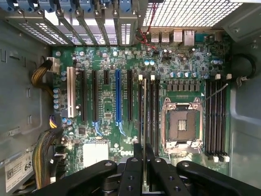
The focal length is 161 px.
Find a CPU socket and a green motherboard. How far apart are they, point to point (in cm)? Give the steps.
CPU socket: pixel (181, 122), depth ~ 29.3 cm
Green motherboard: pixel (106, 61), depth ~ 28.4 cm
Difference in the image plane ~ 17.5 cm
Depth difference = 29.3 - 28.4 = 0.9 cm
Distance = sqrt(difference in the image plane**2 + depth difference**2) = sqrt(17.5**2 + 0.9**2) = 17.5 cm
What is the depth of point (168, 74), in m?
0.288
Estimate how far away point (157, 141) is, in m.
0.290
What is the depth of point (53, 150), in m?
0.284
